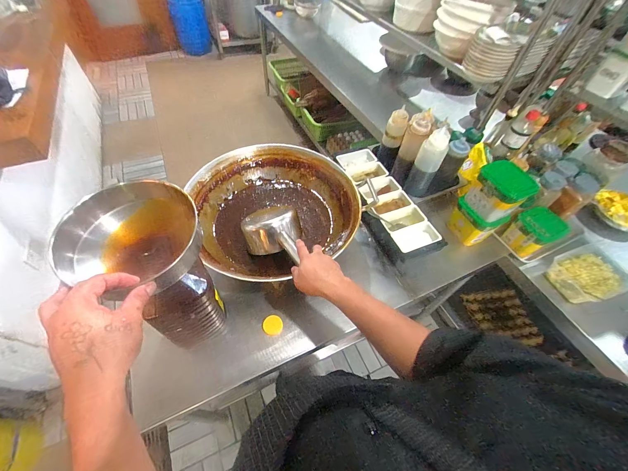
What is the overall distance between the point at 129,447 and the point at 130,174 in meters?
2.250

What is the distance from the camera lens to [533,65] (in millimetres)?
999

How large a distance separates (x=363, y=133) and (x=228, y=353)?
1.778m

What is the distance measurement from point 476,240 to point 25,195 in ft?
6.248

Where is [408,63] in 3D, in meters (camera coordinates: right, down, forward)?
(0.572, -1.035, 1.635)

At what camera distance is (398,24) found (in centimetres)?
130.8

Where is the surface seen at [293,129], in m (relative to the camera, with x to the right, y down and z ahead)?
(-0.193, -0.978, 2.502)

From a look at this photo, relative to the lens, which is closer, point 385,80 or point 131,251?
point 131,251

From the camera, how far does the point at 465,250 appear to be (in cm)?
114.6

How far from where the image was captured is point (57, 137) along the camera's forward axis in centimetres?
155.8

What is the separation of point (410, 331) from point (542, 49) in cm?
122.3

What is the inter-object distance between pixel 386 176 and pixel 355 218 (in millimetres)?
301

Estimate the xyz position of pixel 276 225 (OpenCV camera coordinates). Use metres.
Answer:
(-0.098, -0.025, 0.701)

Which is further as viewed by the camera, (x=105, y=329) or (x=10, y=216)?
(x=10, y=216)

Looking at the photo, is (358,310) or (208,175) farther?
(208,175)

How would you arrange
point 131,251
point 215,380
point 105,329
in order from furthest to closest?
point 215,380
point 131,251
point 105,329

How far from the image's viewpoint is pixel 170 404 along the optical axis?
632 millimetres

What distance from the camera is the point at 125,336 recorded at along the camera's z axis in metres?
0.291

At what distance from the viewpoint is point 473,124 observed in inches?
54.28

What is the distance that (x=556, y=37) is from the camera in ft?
3.149

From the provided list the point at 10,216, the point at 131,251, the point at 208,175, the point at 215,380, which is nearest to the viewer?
the point at 131,251

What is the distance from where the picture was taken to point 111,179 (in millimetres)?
2073

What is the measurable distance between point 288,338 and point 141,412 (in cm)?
35.7
